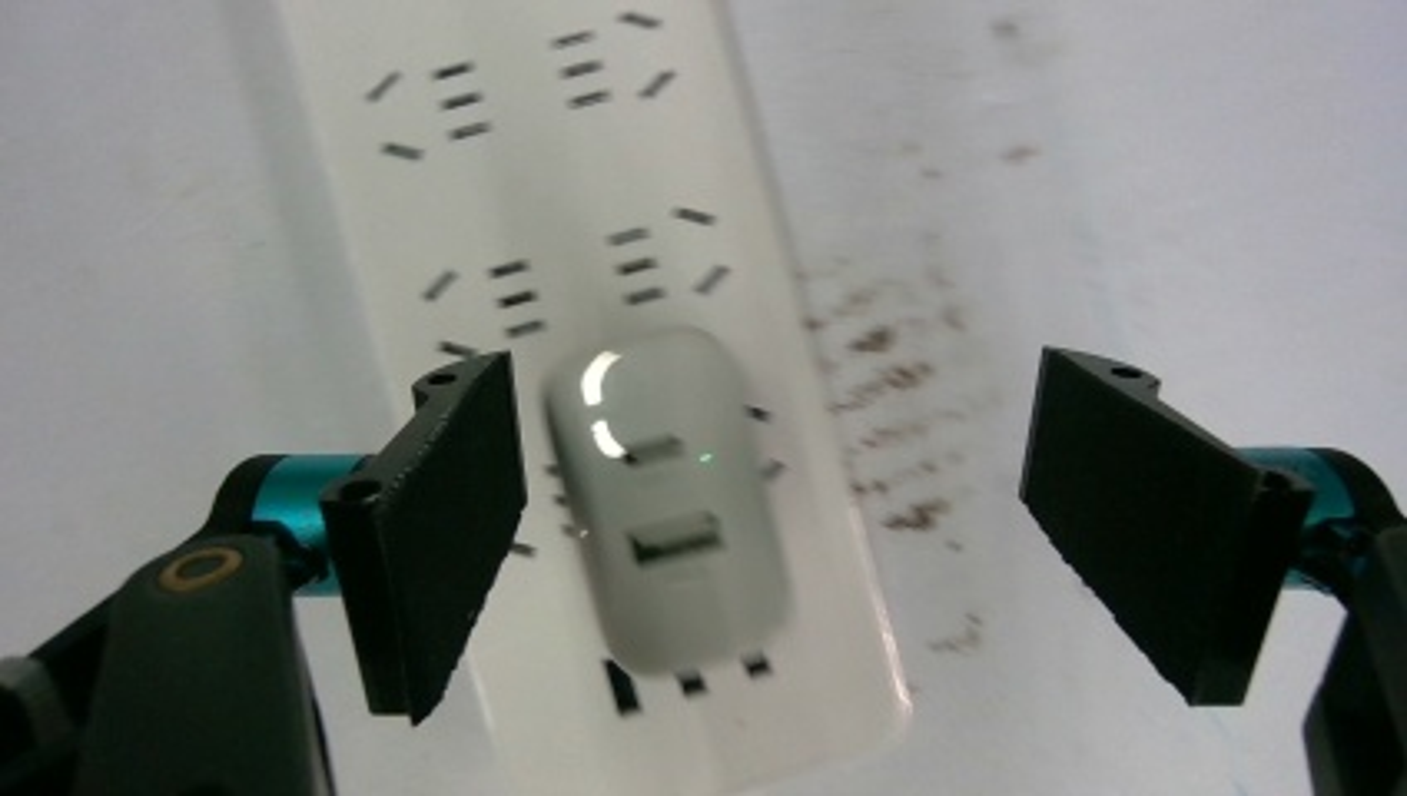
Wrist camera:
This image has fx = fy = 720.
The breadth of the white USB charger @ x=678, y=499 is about 4.0 cm.
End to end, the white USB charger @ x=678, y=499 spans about 6.8 cm.
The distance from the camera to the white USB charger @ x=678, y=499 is 14.8 cm.
